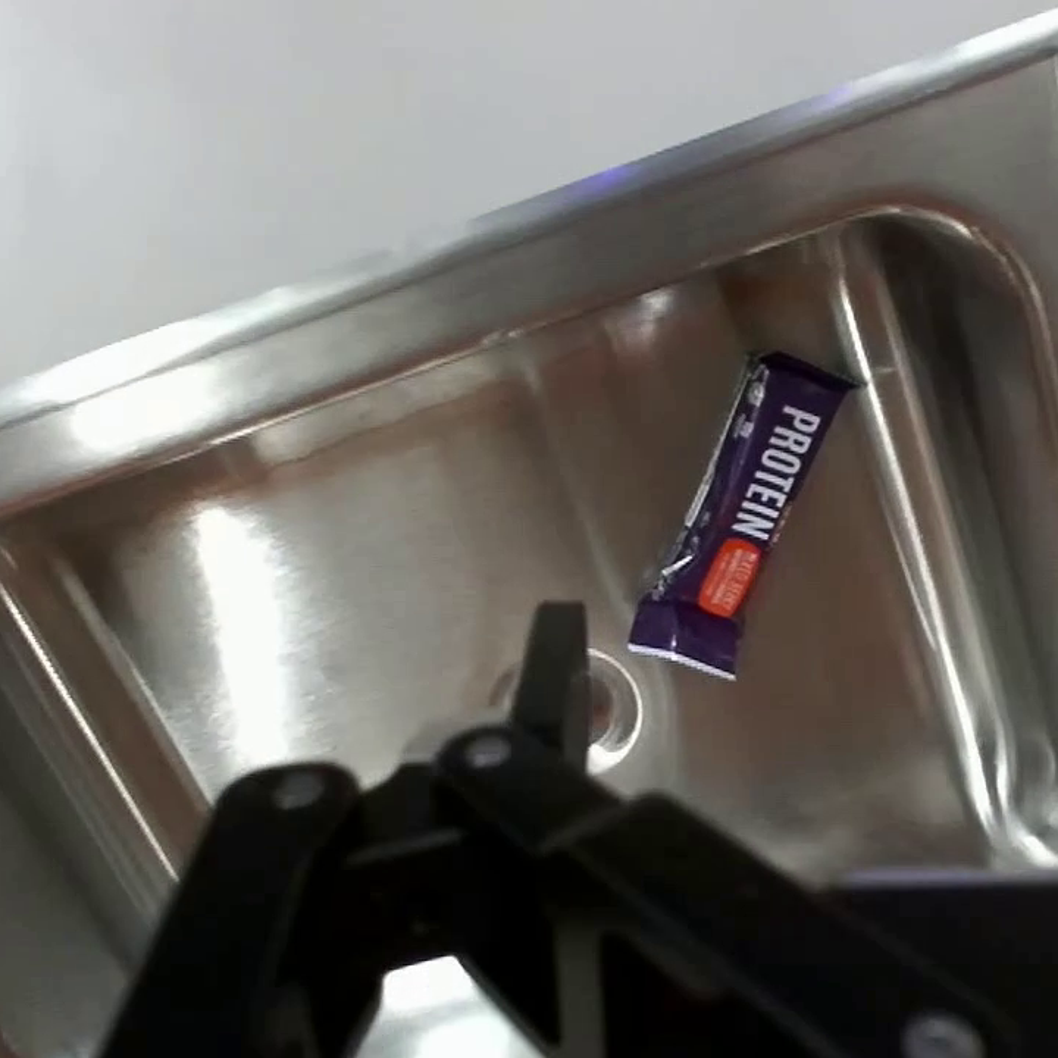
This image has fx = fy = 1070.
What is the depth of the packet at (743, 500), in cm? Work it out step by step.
True size ≈ 13.5 cm
Endpoints: (677, 661), (801, 361)
Size in pixels = √((801 - 677)² + (661 - 361)²) = 325 px
Distance from the camera = focal length · true size / size in pixels = 1070 · 13.5 / 325 = 44.4 cm
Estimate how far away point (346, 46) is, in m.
0.303
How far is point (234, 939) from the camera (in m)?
0.087
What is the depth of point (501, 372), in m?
0.429
